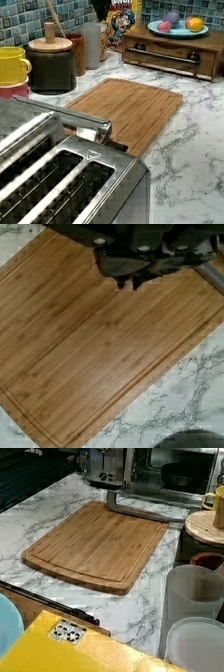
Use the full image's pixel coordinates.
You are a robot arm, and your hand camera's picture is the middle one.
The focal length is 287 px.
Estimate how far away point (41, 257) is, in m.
0.467
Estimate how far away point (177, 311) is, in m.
0.434
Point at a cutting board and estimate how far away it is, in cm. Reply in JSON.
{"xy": [86, 350], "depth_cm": 44.0}
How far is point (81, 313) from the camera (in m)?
0.447
